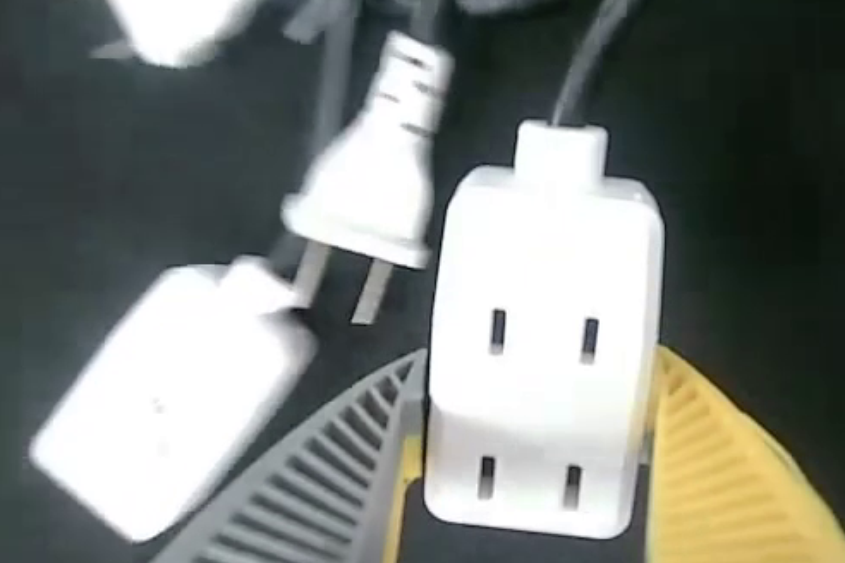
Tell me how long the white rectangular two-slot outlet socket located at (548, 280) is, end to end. 4.9 cm
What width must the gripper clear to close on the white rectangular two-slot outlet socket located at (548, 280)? 3.1 cm
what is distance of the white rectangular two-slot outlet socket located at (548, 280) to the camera 10.7 cm
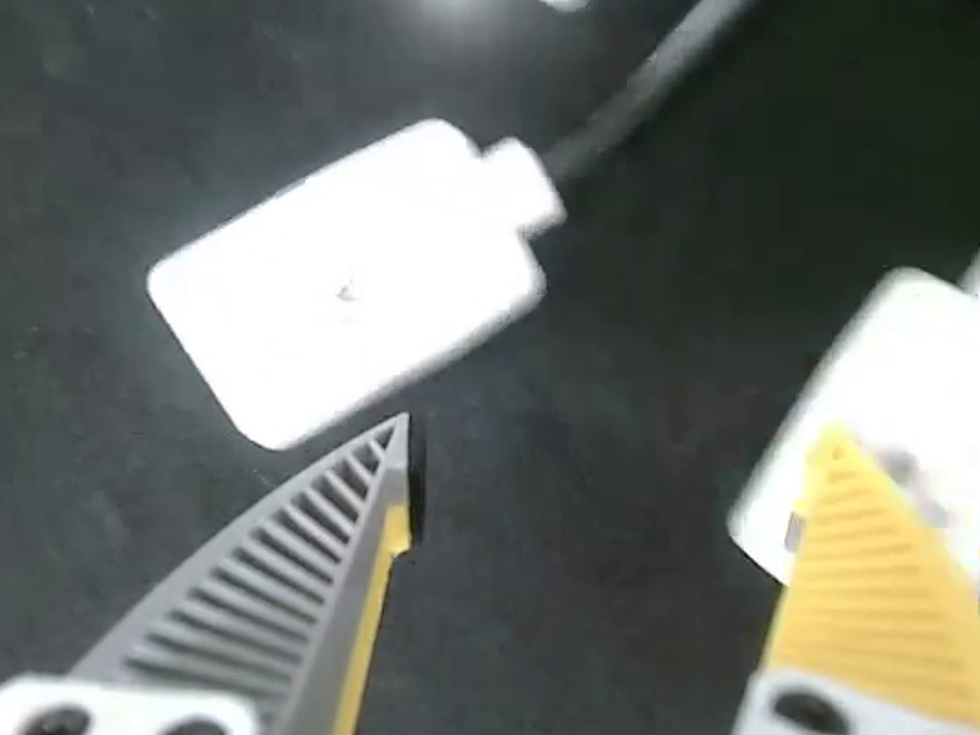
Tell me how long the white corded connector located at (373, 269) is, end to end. 5.6 cm
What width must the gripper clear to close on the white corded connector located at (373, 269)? 3.2 cm
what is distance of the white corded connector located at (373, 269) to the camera 11.6 cm
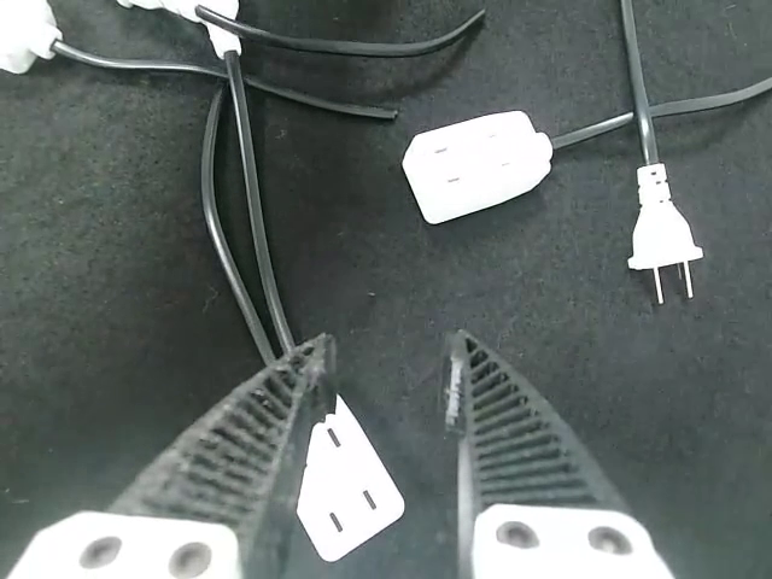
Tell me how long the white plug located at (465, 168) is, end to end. 5.5 cm
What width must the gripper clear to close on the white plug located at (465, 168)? 3.2 cm
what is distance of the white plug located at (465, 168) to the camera 19.6 cm
